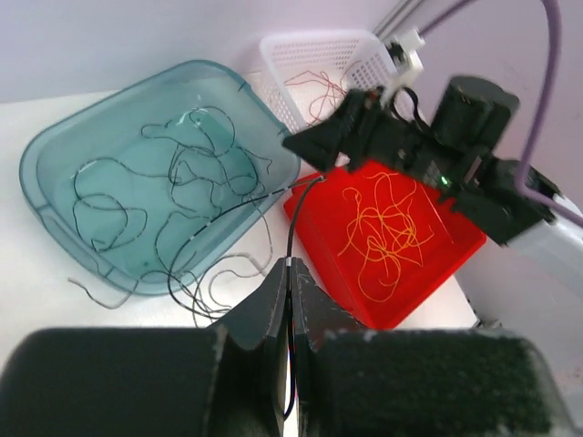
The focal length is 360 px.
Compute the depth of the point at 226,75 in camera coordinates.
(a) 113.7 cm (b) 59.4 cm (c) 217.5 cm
(b) 59.4 cm

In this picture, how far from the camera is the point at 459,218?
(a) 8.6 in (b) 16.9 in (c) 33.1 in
(c) 33.1 in

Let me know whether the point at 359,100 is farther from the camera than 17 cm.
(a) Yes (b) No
(a) Yes

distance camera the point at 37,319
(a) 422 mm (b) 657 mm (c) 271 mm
(a) 422 mm

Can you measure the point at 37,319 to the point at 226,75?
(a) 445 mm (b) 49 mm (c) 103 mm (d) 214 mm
(a) 445 mm

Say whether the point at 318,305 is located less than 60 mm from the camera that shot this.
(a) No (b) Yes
(a) No

